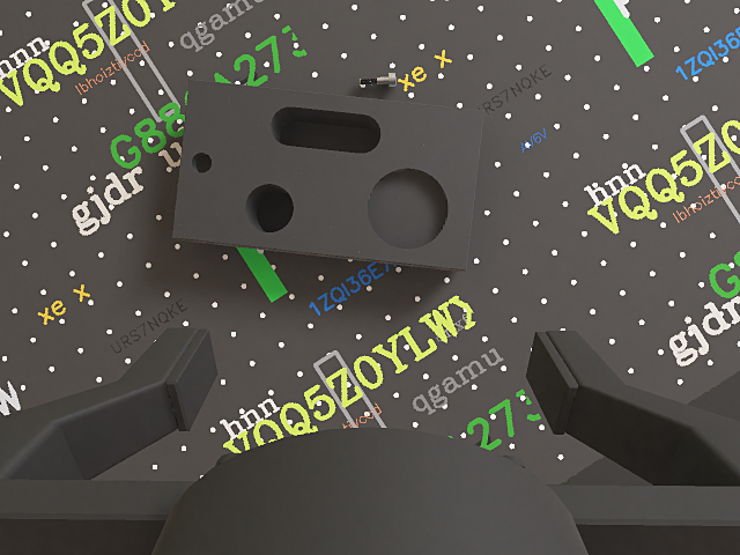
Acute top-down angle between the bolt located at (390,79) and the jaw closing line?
4°.

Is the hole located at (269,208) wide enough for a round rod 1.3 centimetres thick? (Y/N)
Y.

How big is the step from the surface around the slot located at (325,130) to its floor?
2.2 centimetres.

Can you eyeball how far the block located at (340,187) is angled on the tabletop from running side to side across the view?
6°.

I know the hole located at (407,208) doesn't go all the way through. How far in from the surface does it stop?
0.5 centimetres.

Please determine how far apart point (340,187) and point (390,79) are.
7.6 centimetres.

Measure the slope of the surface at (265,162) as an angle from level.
0°.

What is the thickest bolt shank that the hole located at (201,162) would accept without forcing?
1.1 centimetres.

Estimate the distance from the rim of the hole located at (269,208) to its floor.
2.3 centimetres.

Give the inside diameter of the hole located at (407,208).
4.4 centimetres.

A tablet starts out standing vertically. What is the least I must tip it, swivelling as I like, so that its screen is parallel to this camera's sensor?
89°.

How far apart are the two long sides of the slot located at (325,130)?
2.1 centimetres.

